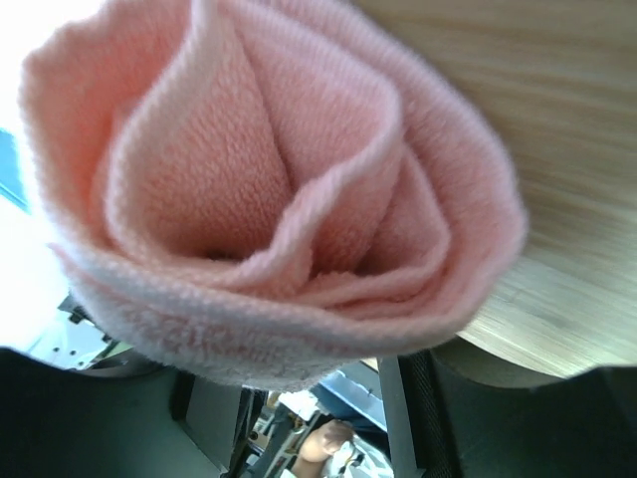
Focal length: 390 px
Q1. What's the camera depth reading for the point at column 155, row 457, in cm? No need to be exact.
A1. Around 7 cm

Q2. What's the camera depth reading for the point at column 589, row 163, in cm? No need to be exact.
A2. Around 7 cm

Q3. What's the camera depth reading for the point at column 457, row 46, in cm? No need to be exact.
A3. Around 6 cm

Q4. What's the camera depth reading for the point at column 290, row 159, in cm? No need to be exact.
A4. Around 7 cm

Q5. What's the camera depth reading for the point at column 513, row 218, in cm? No need to be exact.
A5. Around 7 cm

Q6. What's the camera depth reading for the point at column 339, row 112, in cm? No need to be exact.
A6. Around 7 cm

Q7. What distance separates the point at column 477, row 160 from the camera, in cm? No need to be exact.
A7. Around 7 cm

Q8. Please estimate how far the point at column 290, row 159 lies from the point at column 589, row 163. I need it in cm. No need to be exact.
A8. Around 5 cm

